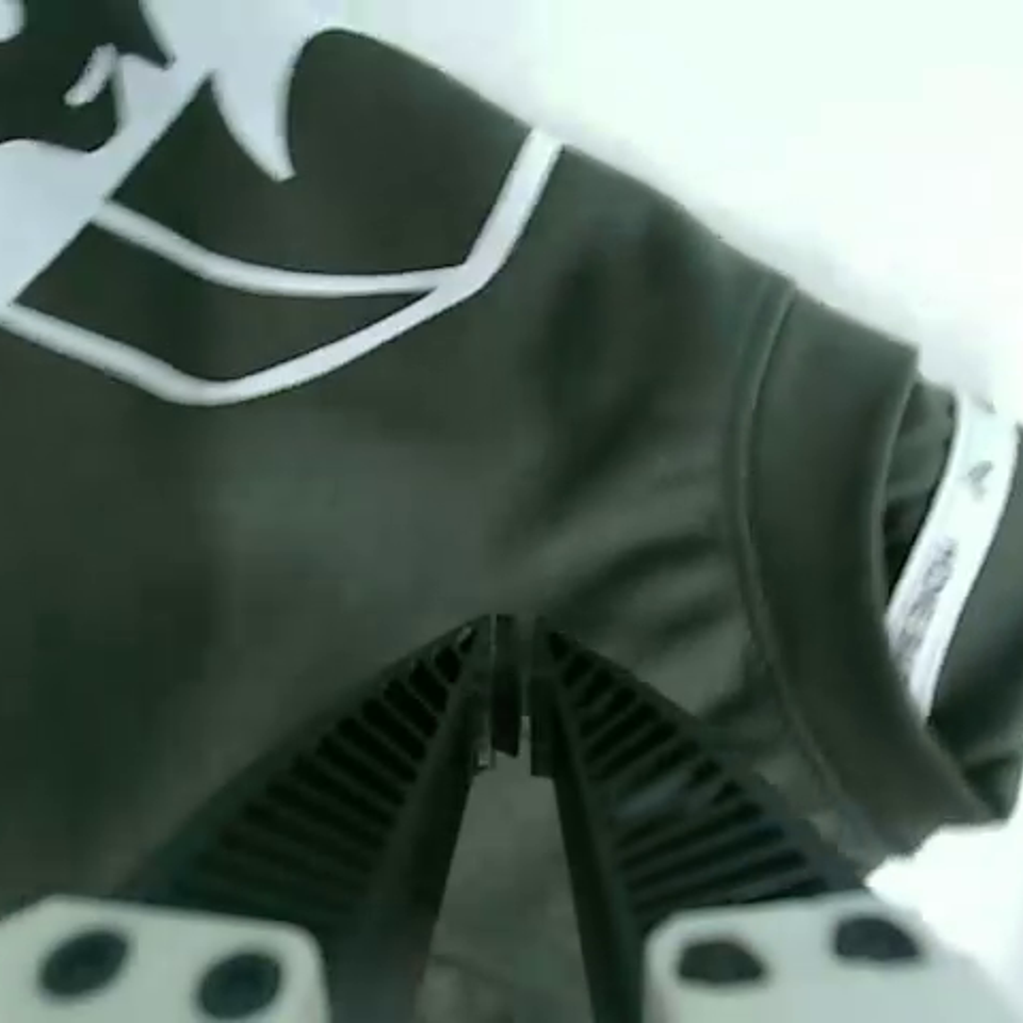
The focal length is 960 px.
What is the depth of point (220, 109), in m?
0.150
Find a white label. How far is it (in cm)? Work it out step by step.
Position in the image: (947, 555)
Opposite edges: (915, 546), (982, 568)
Span in the image = sqrt((982 - 915)^2 + (568 - 546)^2) = 71 px
Real span ≈ 1.2 cm
Depth = focal length * real span / span in the image = 960 * 1.2 / 71 = 16.2 cm
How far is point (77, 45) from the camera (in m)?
0.147
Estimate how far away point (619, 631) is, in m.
0.166
